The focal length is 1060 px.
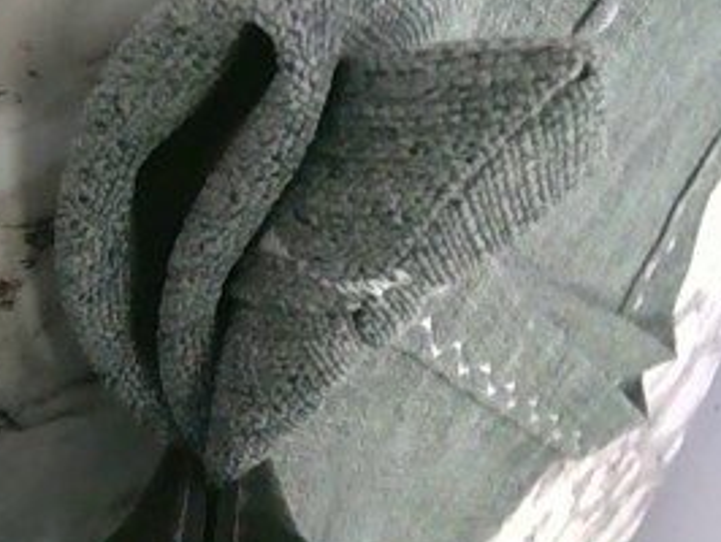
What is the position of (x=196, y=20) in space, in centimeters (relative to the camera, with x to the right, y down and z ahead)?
(-1.7, -2.5, 10.8)

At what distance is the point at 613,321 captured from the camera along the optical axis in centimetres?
33.3

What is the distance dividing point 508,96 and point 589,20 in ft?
0.378

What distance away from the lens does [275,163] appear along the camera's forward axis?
11.7cm

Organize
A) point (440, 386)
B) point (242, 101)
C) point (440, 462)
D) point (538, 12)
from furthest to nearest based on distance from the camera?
point (440, 462)
point (440, 386)
point (538, 12)
point (242, 101)

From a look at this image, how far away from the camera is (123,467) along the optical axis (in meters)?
0.155

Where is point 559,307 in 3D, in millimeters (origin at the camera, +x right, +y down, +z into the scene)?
(52, 10, 289)

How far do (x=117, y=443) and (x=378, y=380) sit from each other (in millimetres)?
76

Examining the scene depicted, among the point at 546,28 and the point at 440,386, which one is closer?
the point at 546,28

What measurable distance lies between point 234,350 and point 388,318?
1.9 centimetres

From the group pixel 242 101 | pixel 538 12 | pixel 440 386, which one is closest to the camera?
pixel 242 101

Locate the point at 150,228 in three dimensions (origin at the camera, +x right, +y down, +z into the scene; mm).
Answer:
(-24, -5, 120)

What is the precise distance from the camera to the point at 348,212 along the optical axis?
117 millimetres

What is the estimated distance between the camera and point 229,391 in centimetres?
12.4

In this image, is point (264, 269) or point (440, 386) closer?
point (264, 269)

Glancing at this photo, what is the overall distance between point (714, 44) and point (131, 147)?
0.227m

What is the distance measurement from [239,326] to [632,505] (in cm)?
56.1

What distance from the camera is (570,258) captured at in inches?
11.14

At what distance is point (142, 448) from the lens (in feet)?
0.515

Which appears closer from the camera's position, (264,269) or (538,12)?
(264,269)

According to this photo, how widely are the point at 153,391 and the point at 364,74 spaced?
0.045 metres

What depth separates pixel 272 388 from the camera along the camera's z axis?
0.121 meters

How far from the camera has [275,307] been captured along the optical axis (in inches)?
4.73
